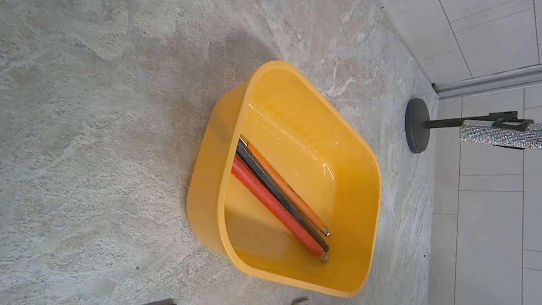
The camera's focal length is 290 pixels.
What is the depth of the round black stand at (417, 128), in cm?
58.5
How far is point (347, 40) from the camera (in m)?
0.434
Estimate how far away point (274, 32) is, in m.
0.320
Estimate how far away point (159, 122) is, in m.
0.226
